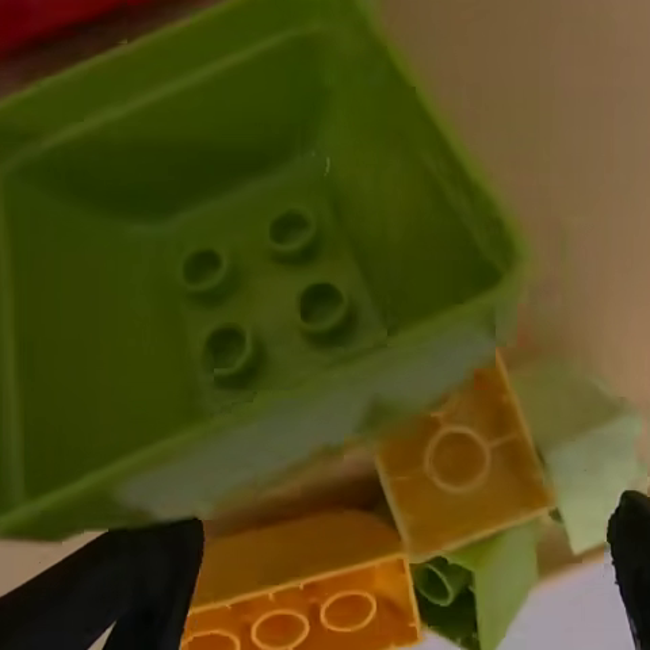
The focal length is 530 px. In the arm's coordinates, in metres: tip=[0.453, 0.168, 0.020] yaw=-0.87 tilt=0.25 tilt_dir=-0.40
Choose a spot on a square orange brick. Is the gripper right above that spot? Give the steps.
Square orange brick: at (462, 462)
Where the gripper would land: (387, 480)
Error right in the picture ≈ 0.015 m
Error up in the picture ≈ 0.003 m
Picture right, in the arm's axes = (cos(yaw), sin(yaw)) = (cos(-0.87), sin(-0.87)) = (0.645, -0.764)
Picture up, in the arm's axes = (-sin(yaw), cos(yaw)) = (0.764, 0.645)
Move = error right * picture right + error up * picture up = 0.015 * (0.645, -0.764) + 0.003 * (0.764, 0.645) = (0.012, -0.010) m
New position = tip + move = (0.453, 0.168) + (0.012, -0.010) = (0.465, 0.158) m
Length of the move = sqrt(0.012^2 + (-0.010)^2) = 0.016 m
Lined up (within 0.02 m)? 0.016 < 0.02, so yes
